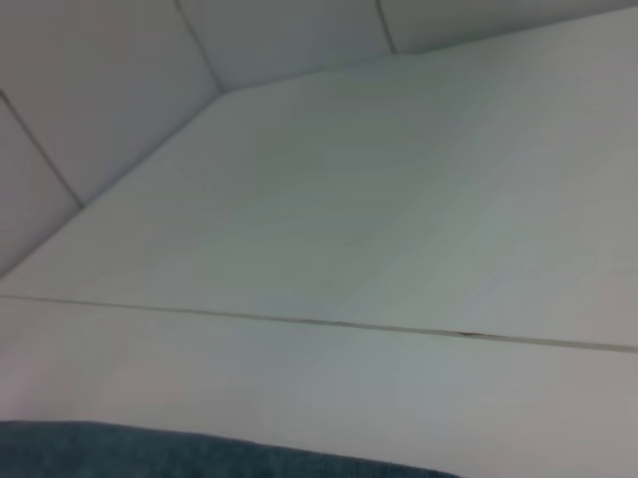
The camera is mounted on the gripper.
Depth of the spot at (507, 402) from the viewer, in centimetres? approximately 35.3 cm
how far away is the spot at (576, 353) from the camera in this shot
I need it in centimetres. approximately 36.2 cm
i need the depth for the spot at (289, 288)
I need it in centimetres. approximately 54.6 cm
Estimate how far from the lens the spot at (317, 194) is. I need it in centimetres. approximately 67.6 cm
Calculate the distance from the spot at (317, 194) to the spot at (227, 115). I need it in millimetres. approximately 450 mm
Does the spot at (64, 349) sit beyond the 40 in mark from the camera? no
